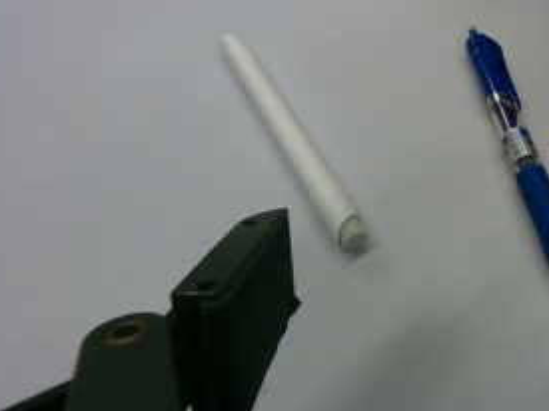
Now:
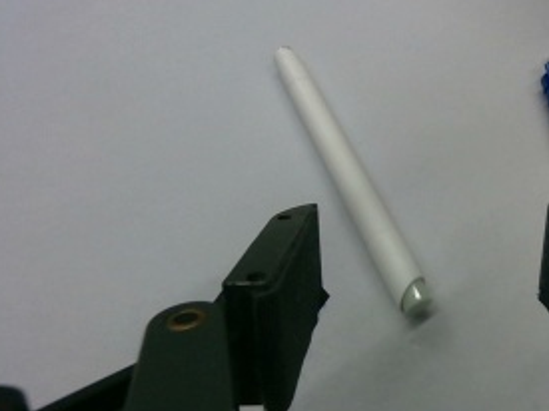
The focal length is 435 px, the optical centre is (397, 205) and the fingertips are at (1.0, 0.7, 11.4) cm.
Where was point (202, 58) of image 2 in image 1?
[154, 49]
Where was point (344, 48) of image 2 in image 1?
[286, 32]
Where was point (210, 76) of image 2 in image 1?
[161, 64]
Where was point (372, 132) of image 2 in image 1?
[313, 102]
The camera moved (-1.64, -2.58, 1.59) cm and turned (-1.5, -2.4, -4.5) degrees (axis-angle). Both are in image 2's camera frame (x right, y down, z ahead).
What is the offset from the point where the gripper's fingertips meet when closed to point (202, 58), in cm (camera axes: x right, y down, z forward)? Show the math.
In image 1: (154, 49)
Lens distortion: small
With the camera's turn undone = (154, 49) rotated by (1.5, 2.4, 4.5) degrees = (188, 22)
Shift in y = 22 - 58 = -36 px
Pixels from centre = 22 - 205 = -183 px
Depth = (focal length * move down - pixels from centre * move ahead) / shift = (435 * (-2.58) - (-183) * 1.59) / (-36) = (-1122.3 - (-290.97)) / (-36) = -831.33 / (-36) = 23.1 cm
Right of the camera ~ -10.4 cm
Down from the camera ~ -7.9 cm
From the fingertips = (right, down, depth) - fingertips = (-10.4, -7.9, 23.1) - (1.0, 0.7, 11.4) = (-11.4, -8.6, 11.7) cm
Would closing now pinch that exact spot? no
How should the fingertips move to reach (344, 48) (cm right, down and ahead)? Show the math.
In image 1: (286, 32)
Lens distortion: small
With the camera's turn undone = (286, 32) rotated by (1.5, 2.4, 4.5) degrees = (318, 13)
Shift in y = 13 - 48 = -35 px
Pixels from centre = 13 - 205 = -192 px
Depth = (focal length * move down - pixels from centre * move ahead) / shift = (435 * (-2.58) - (-192) * 1.59) / (-35) = (-1122.3 - (-305.28)) / (-35) = -817.02 / (-35) = 23.3 cm
Right of the camera = (x - centre x) * depth / focal length = (344 - 397) * 23.3 / 435 = -2.8 cm
Down from the camera = (y - centre y) * depth / focal length = (48 - 205) * 23.3 / 435 = -8.4 cm
From the fingertips = (right, down, depth) - fingertips = (-2.8, -8.4, 23.3) - (1.0, 0.7, 11.4) = (-3.8, -9.1, 11.9) cm
Would closing now pinch that exact spot? no
